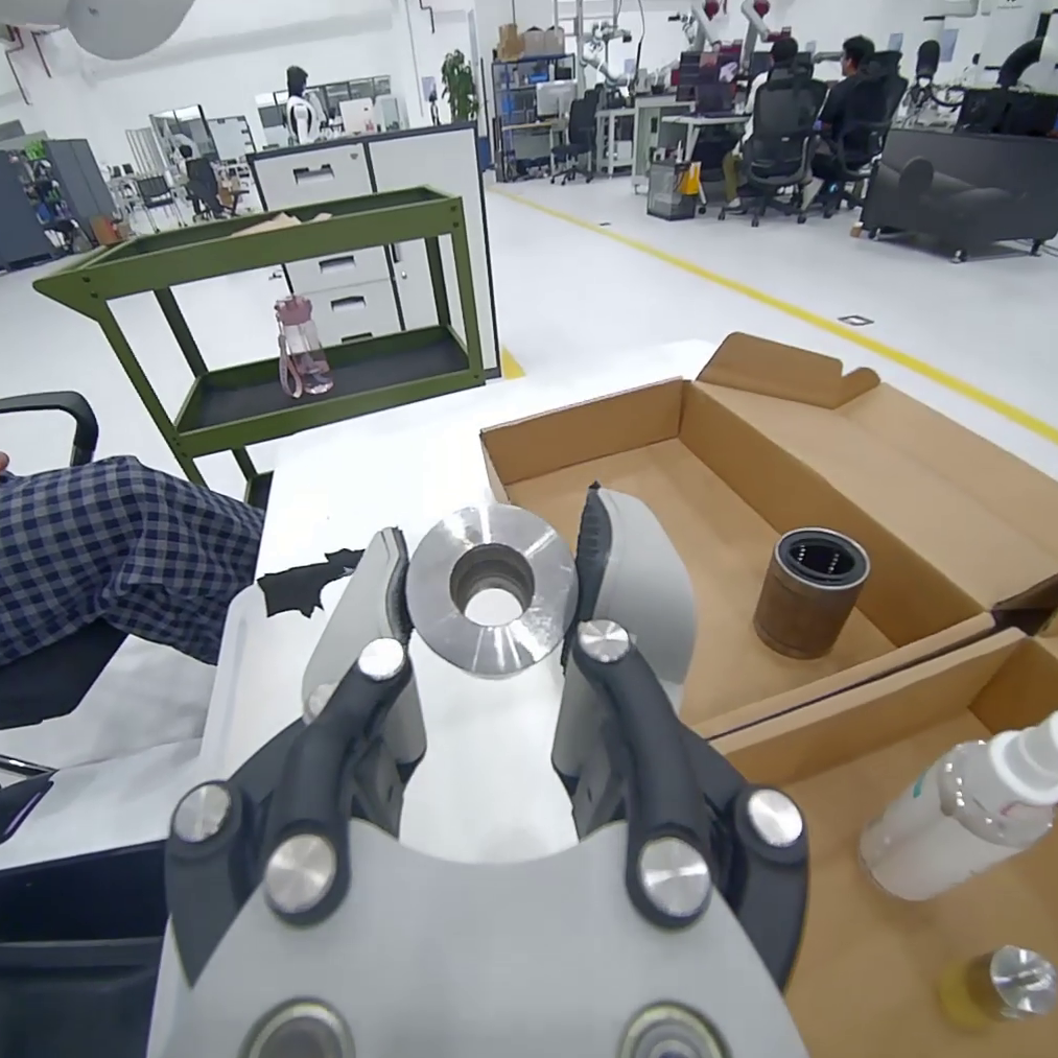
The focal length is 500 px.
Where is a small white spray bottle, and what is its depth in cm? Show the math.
Position in the image: (976, 807)
Edge pixels: (954, 747), (1012, 857)
Span in pixels = √((1012 − 954)² + (857 − 747)²) = 124 px
True span ≈ 4.2 cm
Distance = focal length × true span / span in pixels = 500 × 4.2 / 124 = 16.9 cm
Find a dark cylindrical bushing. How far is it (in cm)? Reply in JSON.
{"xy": [806, 594], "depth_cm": 28.4}
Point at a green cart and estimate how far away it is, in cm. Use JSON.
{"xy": [277, 247], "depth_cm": 79.8}
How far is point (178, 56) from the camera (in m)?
4.419
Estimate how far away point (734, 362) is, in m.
0.483
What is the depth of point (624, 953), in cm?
5.1
